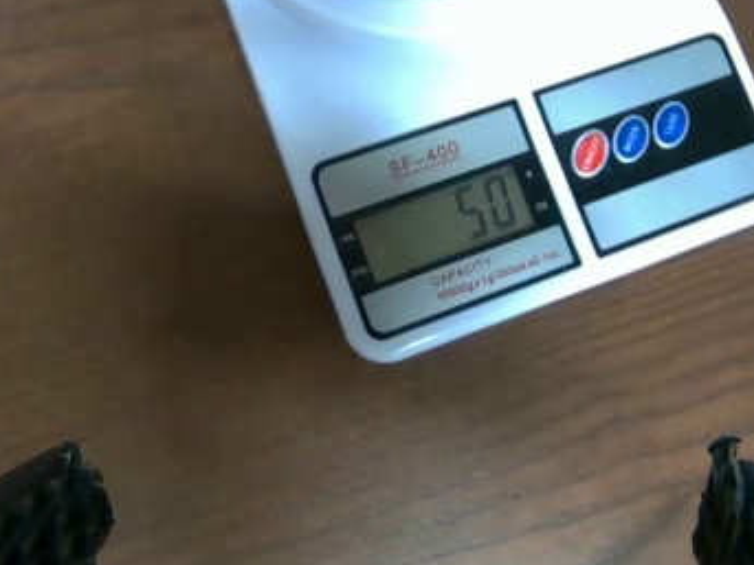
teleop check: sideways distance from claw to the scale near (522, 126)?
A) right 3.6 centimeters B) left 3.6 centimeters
A)
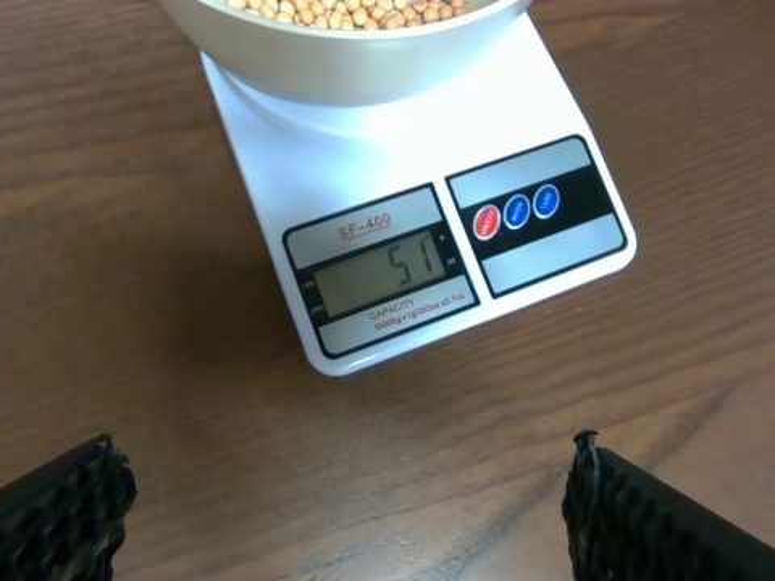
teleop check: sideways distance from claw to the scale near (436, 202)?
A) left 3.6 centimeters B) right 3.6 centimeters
B)
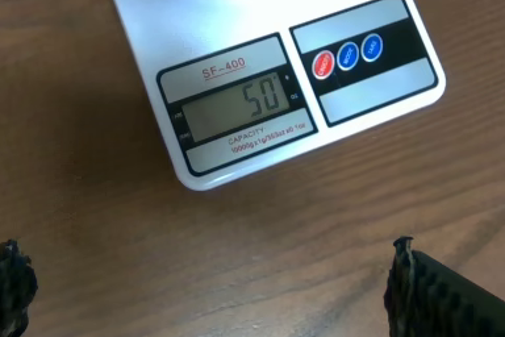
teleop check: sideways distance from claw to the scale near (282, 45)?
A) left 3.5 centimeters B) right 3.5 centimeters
B)
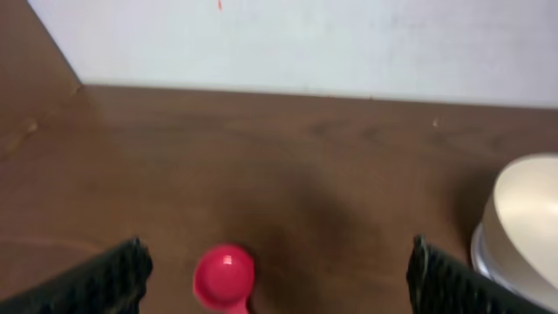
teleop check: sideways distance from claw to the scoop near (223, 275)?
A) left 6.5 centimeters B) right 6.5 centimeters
A)
